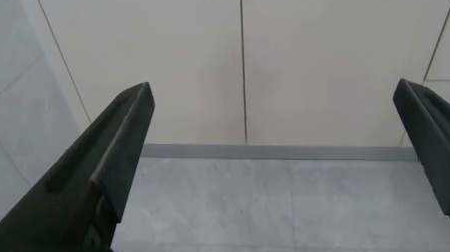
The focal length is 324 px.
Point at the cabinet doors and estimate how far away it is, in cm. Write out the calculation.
Position in the image: (238, 22)
Edge pixels: (53, 33), (240, 33)
Size in the image = 240 - 53 = 187 px
True size: about 41.3 cm
Distance = focal length * true size / size in the image = 324 * 41.3 / 187 = 71.6 cm
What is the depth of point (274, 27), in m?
0.68
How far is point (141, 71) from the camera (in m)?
0.76
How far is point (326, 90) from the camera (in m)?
0.78
